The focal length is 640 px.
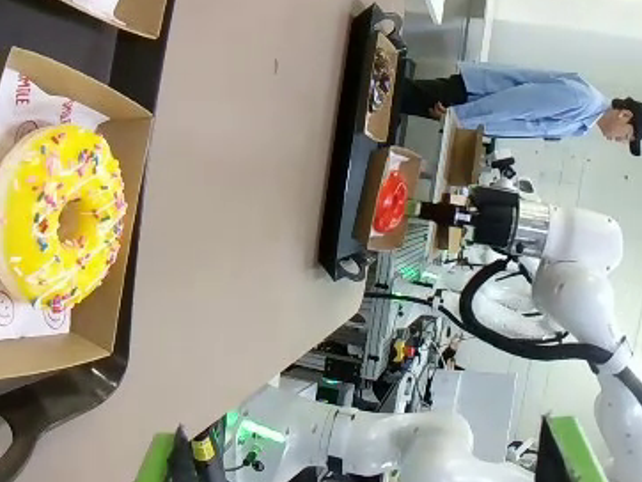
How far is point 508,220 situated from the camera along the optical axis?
92.6 cm

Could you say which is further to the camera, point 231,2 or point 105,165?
point 231,2

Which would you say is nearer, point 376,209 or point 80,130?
point 80,130

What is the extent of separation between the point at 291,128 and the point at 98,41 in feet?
1.257

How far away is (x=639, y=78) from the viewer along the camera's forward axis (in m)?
4.469

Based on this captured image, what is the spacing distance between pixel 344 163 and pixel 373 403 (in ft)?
6.697

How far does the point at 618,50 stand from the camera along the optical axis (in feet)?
13.767

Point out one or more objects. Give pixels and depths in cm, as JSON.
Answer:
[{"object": "yellow donut", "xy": [59, 217], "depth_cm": 31.9}]

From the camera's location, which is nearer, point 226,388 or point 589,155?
point 226,388

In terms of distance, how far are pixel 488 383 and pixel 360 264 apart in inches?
74.82

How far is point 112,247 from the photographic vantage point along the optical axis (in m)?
0.353

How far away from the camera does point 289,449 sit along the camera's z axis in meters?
1.067

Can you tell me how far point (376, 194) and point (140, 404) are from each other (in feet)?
1.702

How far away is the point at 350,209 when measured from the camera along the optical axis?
90.4cm

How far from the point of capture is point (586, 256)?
0.916 meters

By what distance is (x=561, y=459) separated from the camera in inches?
4.31

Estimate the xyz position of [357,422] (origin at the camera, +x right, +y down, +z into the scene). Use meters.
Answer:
(0.059, 0.315, 1.084)

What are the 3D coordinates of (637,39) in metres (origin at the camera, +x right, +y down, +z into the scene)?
(2.208, -1.423, 3.993)
